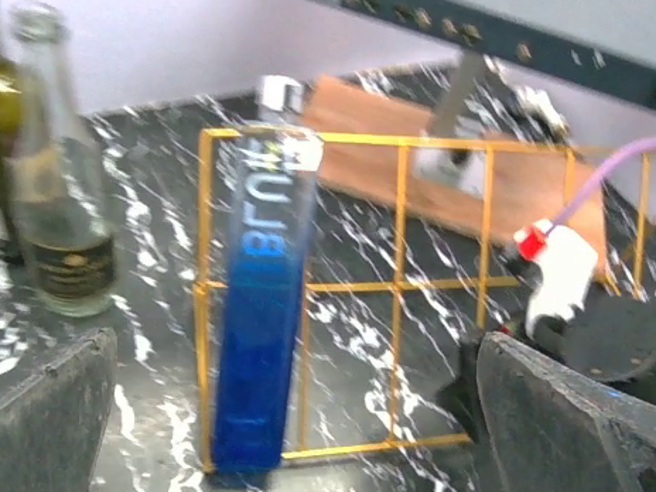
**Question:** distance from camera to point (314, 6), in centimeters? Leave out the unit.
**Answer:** 85.4

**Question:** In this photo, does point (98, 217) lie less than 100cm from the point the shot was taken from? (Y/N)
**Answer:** Y

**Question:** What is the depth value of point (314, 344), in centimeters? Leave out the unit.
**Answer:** 62.8

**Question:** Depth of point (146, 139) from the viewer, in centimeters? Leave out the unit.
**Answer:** 77.6

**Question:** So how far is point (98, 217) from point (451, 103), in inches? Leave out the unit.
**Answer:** 17.9

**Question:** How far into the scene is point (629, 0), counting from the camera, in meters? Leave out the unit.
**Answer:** 0.579

